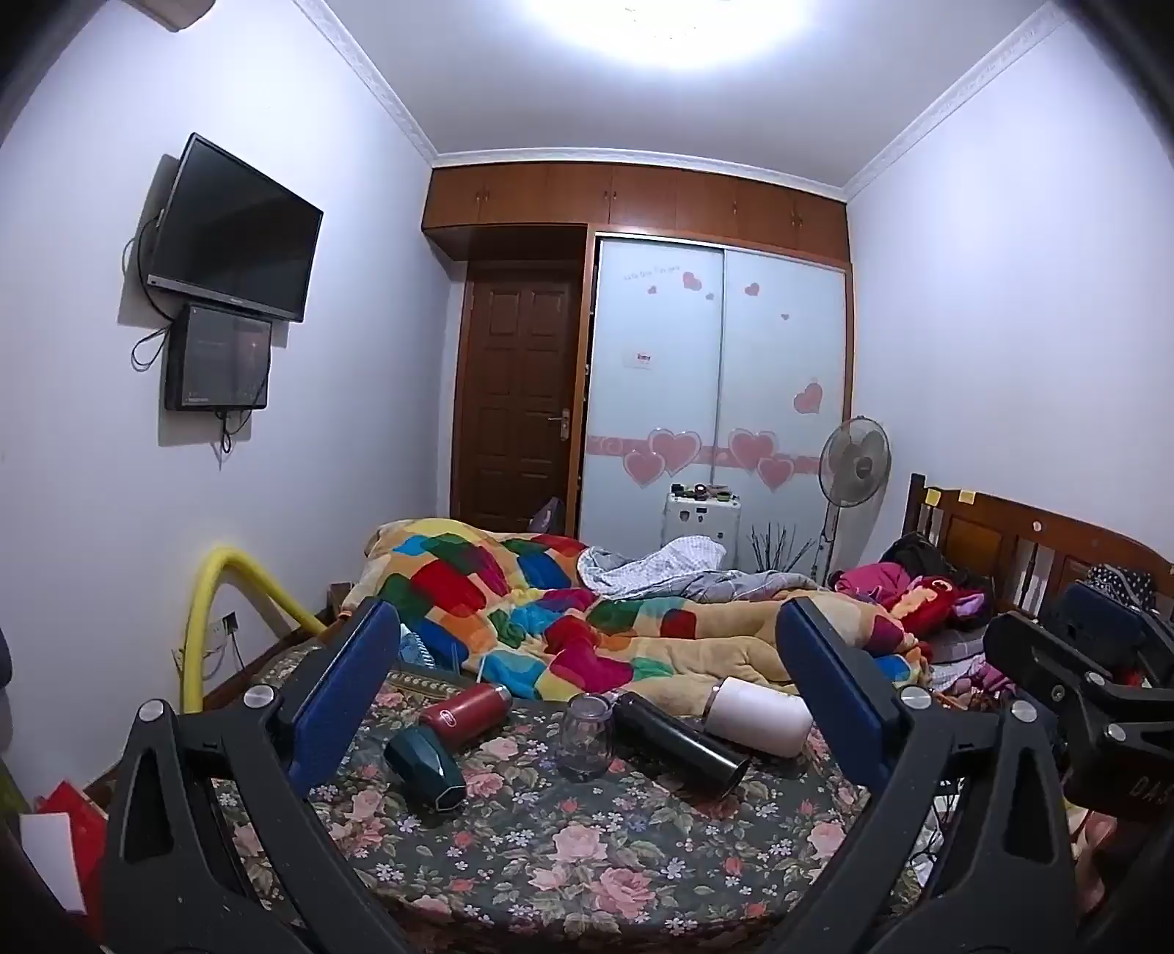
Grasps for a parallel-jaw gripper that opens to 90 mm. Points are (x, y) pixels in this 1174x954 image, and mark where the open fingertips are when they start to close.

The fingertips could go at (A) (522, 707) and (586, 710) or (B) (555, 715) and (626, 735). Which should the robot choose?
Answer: B

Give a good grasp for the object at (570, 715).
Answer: [[553, 726], [621, 730]]

